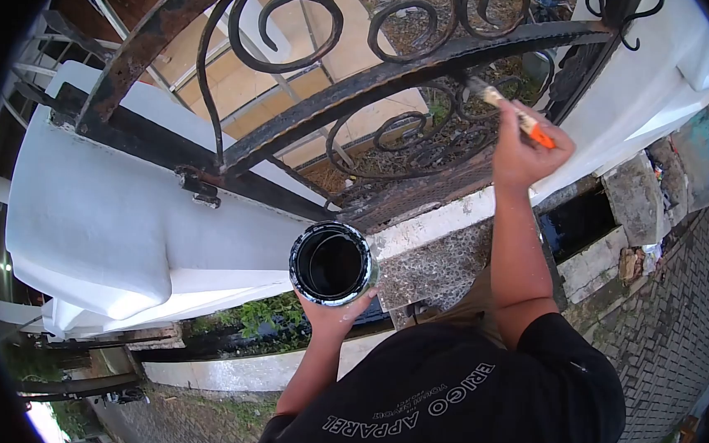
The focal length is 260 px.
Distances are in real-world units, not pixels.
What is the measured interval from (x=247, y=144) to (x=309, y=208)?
338 mm

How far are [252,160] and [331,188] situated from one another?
2.851ft

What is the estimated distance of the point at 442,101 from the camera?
116.6 cm

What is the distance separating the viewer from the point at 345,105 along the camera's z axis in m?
0.314

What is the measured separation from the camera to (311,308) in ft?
1.102

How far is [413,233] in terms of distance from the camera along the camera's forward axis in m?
1.156

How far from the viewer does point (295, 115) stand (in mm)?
319

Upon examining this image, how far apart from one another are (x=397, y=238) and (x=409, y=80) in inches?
36.48

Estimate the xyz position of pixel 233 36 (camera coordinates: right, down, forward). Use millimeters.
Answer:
(-112, -167, 167)

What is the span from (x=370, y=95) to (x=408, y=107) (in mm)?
991

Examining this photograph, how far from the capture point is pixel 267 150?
0.344 metres

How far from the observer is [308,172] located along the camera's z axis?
4.344 feet

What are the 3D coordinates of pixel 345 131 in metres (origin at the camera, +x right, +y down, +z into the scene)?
(-0.047, -0.454, 1.239)

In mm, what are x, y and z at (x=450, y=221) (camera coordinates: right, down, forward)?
(442, 2, 1118)

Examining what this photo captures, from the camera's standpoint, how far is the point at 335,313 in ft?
1.078

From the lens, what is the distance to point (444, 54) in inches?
10.67
